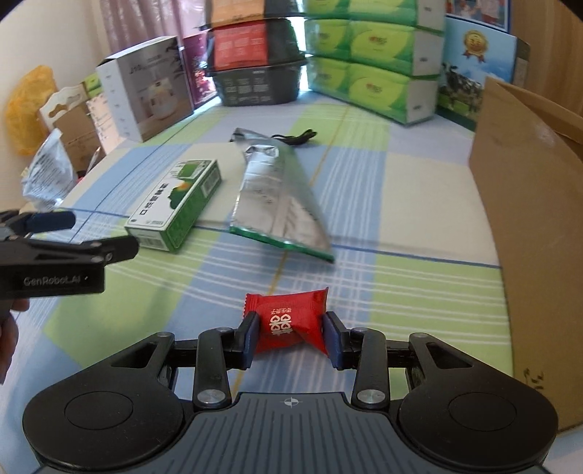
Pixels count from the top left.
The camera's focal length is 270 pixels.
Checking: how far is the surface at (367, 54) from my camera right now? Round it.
14 inches
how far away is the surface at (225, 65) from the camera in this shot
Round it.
16 inches
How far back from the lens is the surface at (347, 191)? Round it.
11 inches
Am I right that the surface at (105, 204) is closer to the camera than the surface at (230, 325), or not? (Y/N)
N
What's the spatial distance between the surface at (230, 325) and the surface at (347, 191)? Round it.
7 inches
